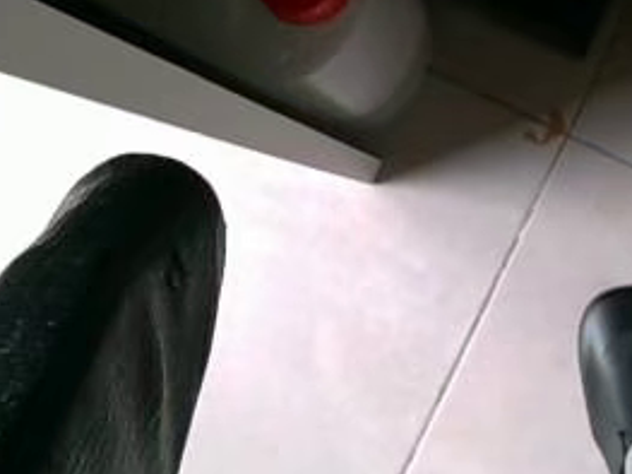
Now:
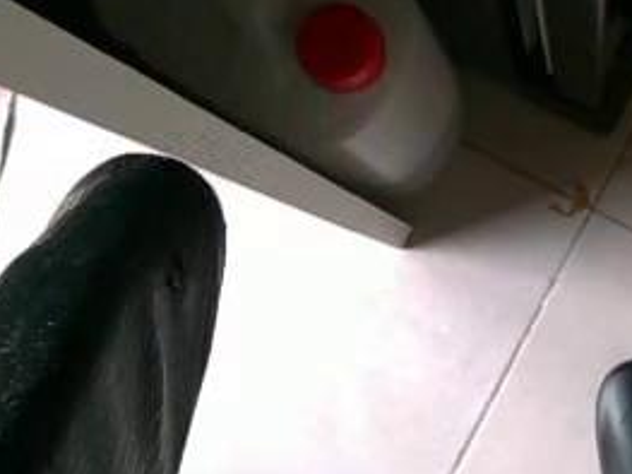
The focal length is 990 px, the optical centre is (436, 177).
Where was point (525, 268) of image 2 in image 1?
[500, 198]
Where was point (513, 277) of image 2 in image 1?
[488, 209]
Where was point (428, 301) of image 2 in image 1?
[401, 237]
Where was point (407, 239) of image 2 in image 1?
[377, 174]
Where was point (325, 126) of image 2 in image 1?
[287, 61]
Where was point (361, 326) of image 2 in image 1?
[333, 265]
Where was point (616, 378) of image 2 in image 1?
[597, 308]
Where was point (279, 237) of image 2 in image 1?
[242, 180]
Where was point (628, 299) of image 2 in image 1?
[607, 226]
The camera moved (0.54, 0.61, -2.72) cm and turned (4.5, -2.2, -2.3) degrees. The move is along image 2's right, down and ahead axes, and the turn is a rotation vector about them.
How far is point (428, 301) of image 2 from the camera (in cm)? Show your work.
In image 1: (401, 237)
Lens distortion: small
Corrected for the turn = (401, 237) rotated by (-4.5, 2.2, 2.3) degrees = (435, 315)
Disparity in y = 315 - 301 = 14 px
Pixels from centre = 315 - 177 = 138 px
Depth = (focal length · move down - pixels from centre · move ahead) / disparity = (990 · 0.61 - 138 · (-2.72)) / 14 = (603.9 - (-375.36)) / 14 = 979.26 / 14 = 69.9 cm
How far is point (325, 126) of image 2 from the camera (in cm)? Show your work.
In image 1: (287, 61)
Lens distortion: small
Corrected for the turn = (287, 61) rotated by (-4.5, 2.2, 2.3) degrees = (330, 135)
Disparity in y = 135 - 126 = 9 px, too small to triangulate
Depth ≈ 48.3 cm
